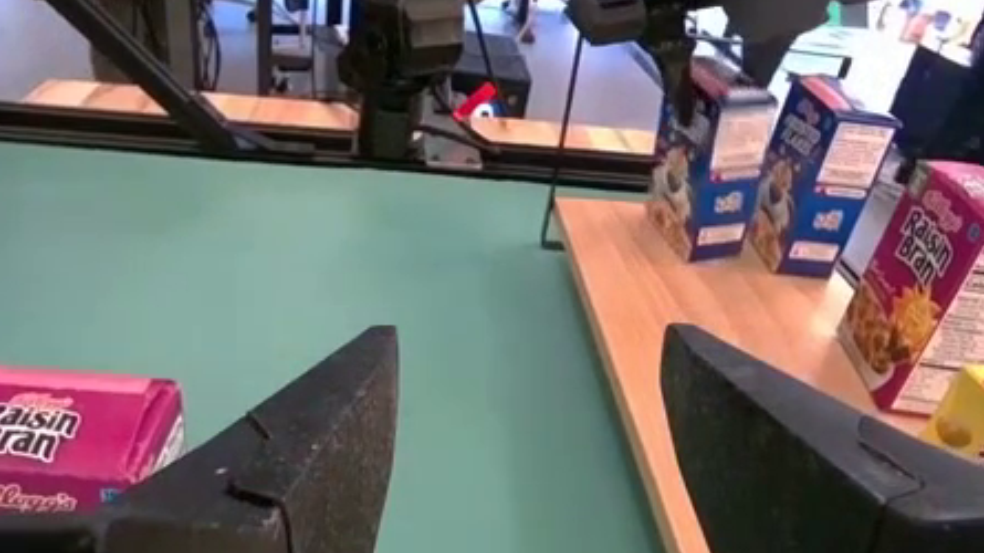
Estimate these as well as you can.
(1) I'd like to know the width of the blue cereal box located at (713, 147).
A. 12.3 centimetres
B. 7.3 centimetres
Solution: B. 7.3 centimetres
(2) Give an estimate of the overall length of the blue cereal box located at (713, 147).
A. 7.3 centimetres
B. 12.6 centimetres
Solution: B. 12.6 centimetres
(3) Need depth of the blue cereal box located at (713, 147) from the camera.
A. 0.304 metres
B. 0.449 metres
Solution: B. 0.449 metres
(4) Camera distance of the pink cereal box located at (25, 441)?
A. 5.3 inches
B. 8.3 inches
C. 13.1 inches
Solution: B. 8.3 inches
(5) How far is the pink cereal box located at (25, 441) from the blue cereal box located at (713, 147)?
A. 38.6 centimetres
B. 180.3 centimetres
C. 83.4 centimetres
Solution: A. 38.6 centimetres
